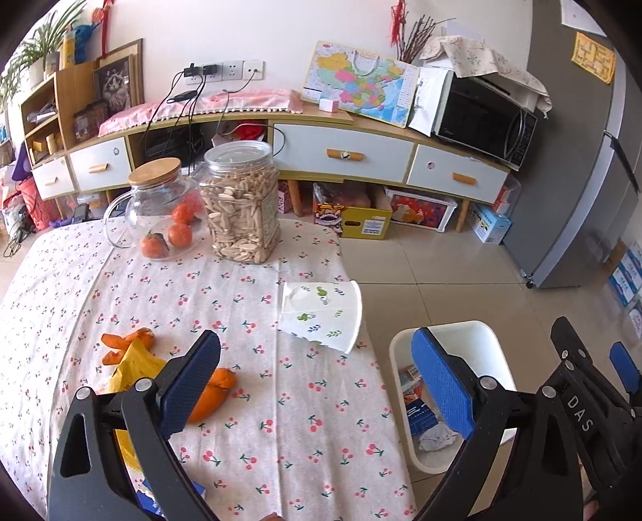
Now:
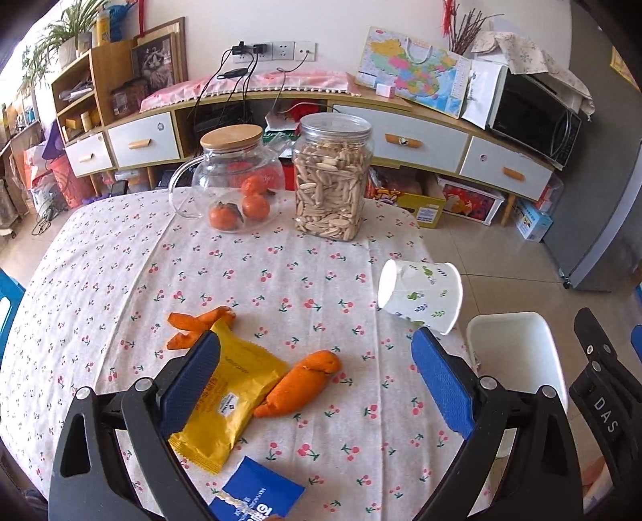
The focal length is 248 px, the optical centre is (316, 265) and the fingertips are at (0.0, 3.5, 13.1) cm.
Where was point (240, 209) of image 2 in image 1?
[166, 238]
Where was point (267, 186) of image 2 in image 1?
[193, 213]
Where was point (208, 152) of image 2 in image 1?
[134, 189]
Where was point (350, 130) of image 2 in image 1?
[247, 159]
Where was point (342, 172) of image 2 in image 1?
[240, 201]
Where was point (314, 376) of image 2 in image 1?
[212, 390]
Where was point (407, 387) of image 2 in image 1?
[304, 405]
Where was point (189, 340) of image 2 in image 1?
[119, 356]
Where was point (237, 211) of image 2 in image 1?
[163, 240]
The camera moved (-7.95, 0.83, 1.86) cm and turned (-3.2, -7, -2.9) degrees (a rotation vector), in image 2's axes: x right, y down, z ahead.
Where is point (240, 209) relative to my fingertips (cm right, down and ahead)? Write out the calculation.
In image 1: (166, 238)
Lens distortion: too large to triangulate
Estimated depth: about 32.6 cm
Right of the camera: about -10.4 cm
Down from the camera: about -7.8 cm
From the fingertips = (right, down, depth) - fingertips = (-10.4, -7.8, 32.6) - (0.0, 3.5, 13.1) = (-10.4, -11.3, 19.5) cm
Between the fingers? no
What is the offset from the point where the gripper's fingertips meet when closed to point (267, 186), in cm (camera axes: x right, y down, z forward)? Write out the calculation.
In image 1: (193, 213)
Lens distortion: too large to triangulate
Estimated depth: about 32.1 cm
Right of the camera: about -6.6 cm
Down from the camera: about -10.8 cm
From the fingertips = (right, down, depth) - fingertips = (-6.6, -10.8, 32.1) - (0.0, 3.5, 13.1) = (-6.6, -14.3, 19.0) cm
Between the fingers? no
